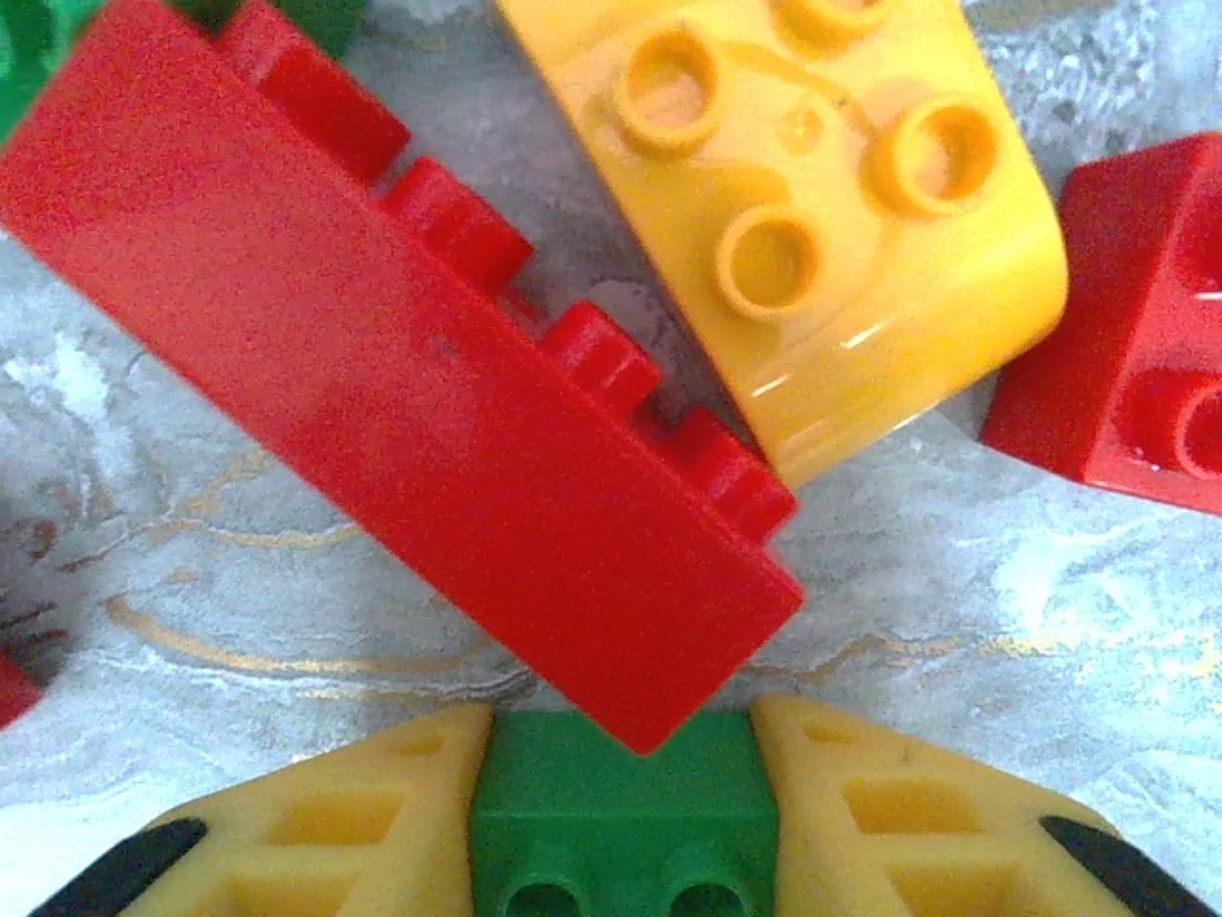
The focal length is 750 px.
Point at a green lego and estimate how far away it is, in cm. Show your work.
Location: (587, 830)
Opposite edges: (472, 814), (776, 814)
Apparent size = 776 - 472 = 304 px
Physical size ≈ 3.0 cm
Distance from the camera = focal length · physical size / apparent size = 750 · 3.0 / 304 = 7.4 cm
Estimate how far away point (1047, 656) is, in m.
0.092
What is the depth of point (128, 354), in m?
0.084
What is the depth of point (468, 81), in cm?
7.8
